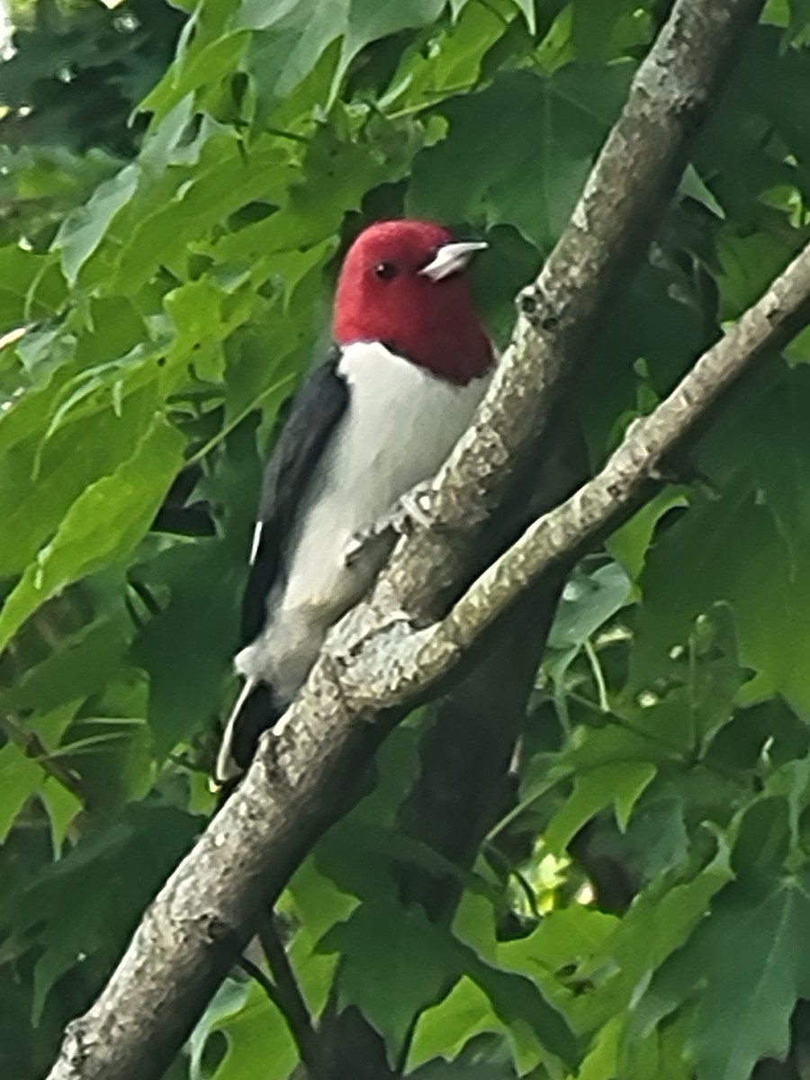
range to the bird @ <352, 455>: 842 mm
